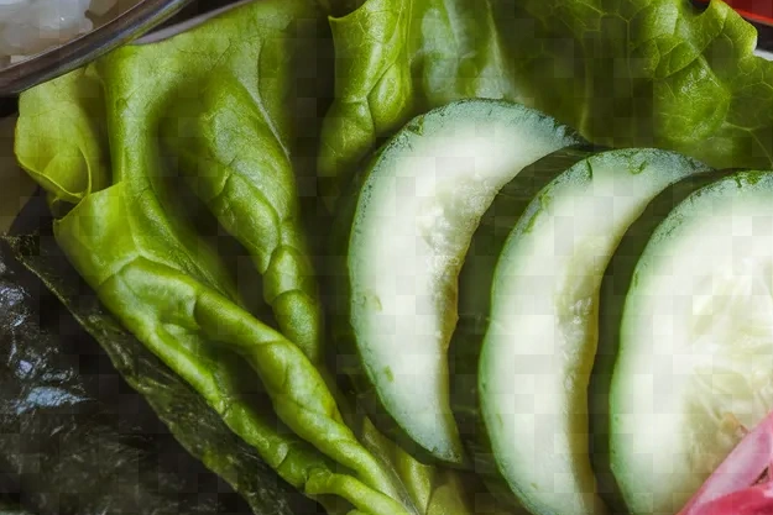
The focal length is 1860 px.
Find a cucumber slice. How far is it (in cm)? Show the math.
Position in the image: (549, 327)
Edge pixels: (516, 502), (581, 159)
Size in the image = √((581 − 516)² + (502 − 159)²) = 349 px
Physical size ≈ 4.6 cm
Distance from the camera = focal length × physical size / size in the image = 1860 × 4.6 / 349 = 24.5 cm
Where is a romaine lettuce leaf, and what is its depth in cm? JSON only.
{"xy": [251, 245], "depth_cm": 25.5}
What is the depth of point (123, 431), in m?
0.249
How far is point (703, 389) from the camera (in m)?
0.250
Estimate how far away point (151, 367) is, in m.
0.249
